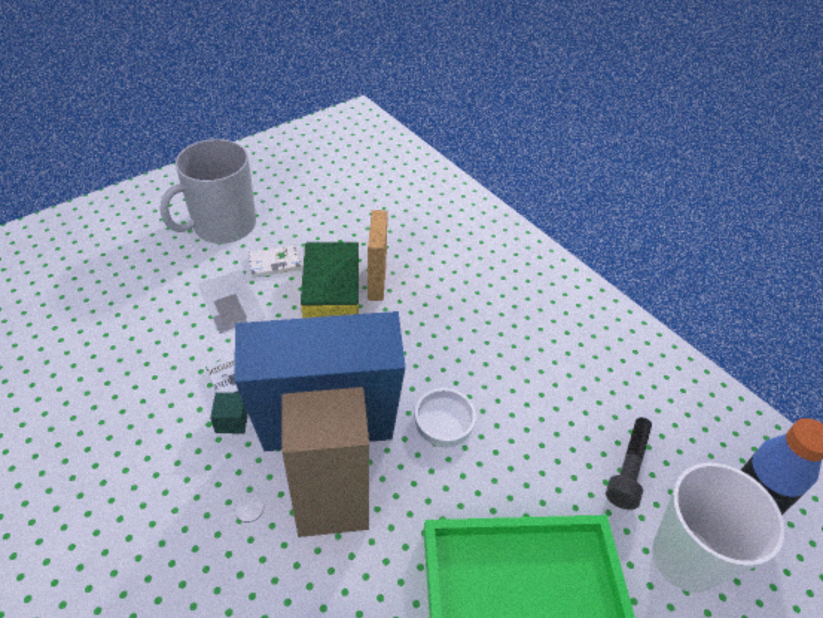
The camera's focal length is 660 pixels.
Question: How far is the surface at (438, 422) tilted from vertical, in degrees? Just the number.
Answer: 90

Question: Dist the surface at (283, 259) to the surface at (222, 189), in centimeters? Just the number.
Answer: 11

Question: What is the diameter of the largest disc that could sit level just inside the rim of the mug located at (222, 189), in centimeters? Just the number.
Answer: 8

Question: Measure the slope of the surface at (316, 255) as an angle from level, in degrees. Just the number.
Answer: 0

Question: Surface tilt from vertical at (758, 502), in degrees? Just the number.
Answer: 8

